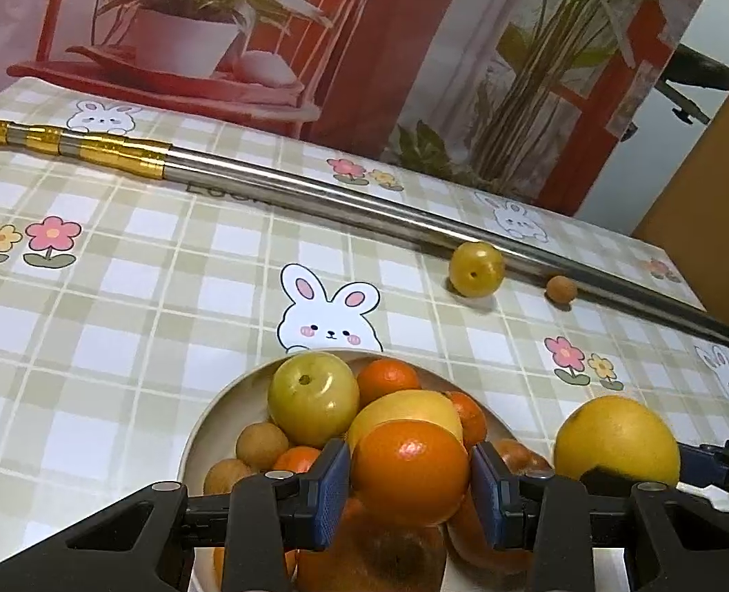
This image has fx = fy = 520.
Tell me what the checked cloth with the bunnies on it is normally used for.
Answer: It is normally used to cover and protect a table.
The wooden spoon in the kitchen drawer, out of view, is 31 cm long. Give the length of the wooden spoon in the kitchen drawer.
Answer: The wooden spoon in the kitchen drawer is 31 cm long.
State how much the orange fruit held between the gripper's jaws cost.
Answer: I can't tell what the orange fruit cost from the photo.
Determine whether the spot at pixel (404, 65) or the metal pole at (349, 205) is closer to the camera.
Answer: The metal pole at (349, 205) is in front.
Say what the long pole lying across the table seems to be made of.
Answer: It seems to be made of shiny metal.
